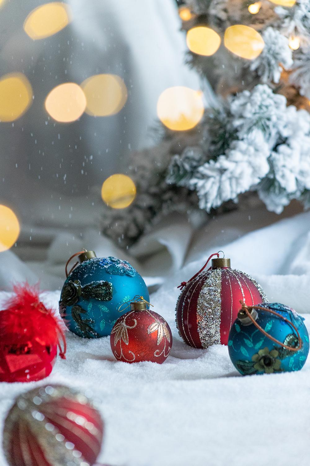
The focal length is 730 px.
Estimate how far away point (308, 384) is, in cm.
52.5
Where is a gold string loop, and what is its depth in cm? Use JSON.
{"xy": [131, 300], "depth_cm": 66.5}
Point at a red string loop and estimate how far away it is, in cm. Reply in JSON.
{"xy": [196, 274], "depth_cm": 67.4}
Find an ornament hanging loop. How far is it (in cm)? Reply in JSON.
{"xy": [267, 334], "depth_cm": 54.1}
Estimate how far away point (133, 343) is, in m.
0.593
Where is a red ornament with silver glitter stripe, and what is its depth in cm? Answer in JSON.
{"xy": [214, 302], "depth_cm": 62.4}
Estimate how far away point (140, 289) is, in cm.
68.2
